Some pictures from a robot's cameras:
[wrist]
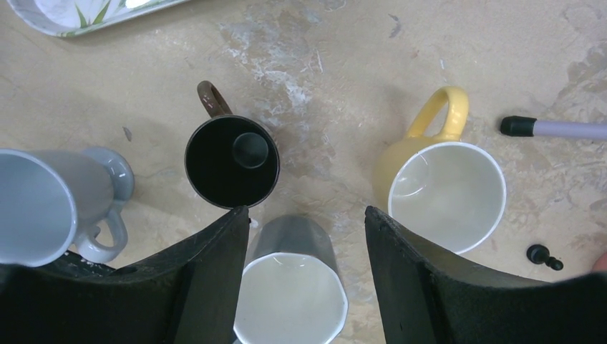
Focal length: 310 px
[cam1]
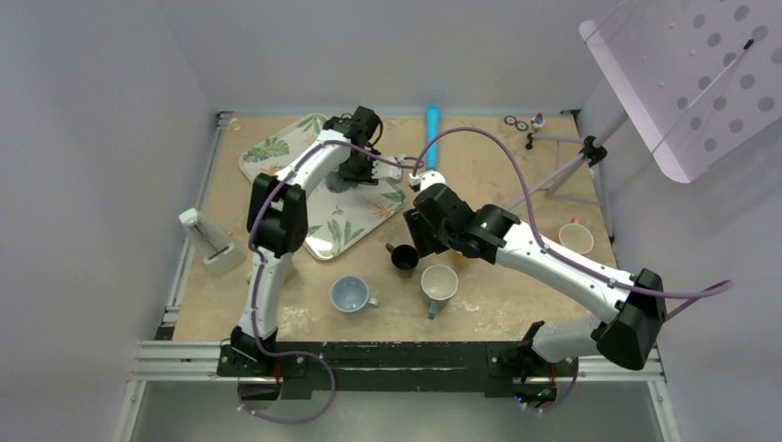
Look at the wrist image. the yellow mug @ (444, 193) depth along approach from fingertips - 0.091 meters
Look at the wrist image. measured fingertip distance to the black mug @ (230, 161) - 0.161 meters
